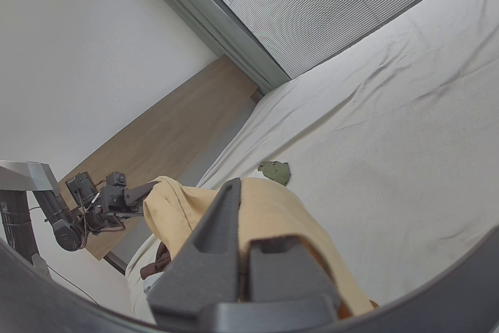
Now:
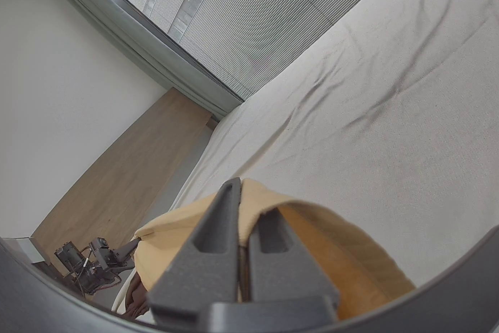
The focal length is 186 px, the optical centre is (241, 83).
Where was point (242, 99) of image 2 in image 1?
[290, 76]
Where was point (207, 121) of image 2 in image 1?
[252, 92]
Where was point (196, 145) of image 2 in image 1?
[240, 113]
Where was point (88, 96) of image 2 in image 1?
[143, 51]
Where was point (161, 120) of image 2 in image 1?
[211, 84]
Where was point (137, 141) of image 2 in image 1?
[186, 100]
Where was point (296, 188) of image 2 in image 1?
[368, 147]
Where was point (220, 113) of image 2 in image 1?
[267, 86]
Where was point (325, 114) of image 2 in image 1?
[393, 90]
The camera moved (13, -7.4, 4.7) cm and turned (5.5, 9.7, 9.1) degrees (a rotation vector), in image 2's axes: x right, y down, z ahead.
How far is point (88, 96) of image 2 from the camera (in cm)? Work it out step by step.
In image 1: (143, 51)
Lens distortion: too large to triangulate
Depth by eye ≈ 103.4 cm
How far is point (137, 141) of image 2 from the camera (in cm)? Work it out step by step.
In image 1: (186, 100)
Lens distortion: too large to triangulate
Depth by eye ≈ 102.0 cm
